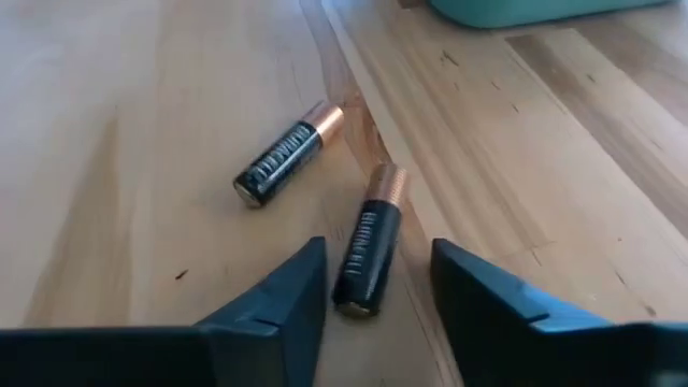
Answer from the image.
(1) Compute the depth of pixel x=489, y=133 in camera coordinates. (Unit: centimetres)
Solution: 13.5cm
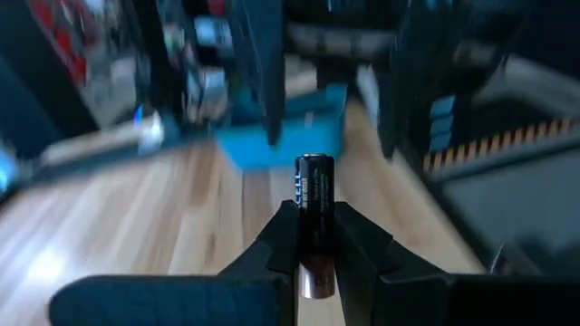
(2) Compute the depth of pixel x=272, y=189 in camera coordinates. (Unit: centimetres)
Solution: 41.4cm
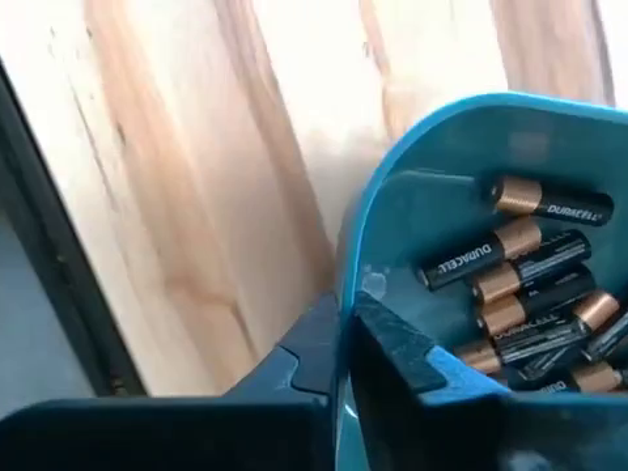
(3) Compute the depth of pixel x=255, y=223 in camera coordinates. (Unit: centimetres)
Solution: 17.3cm
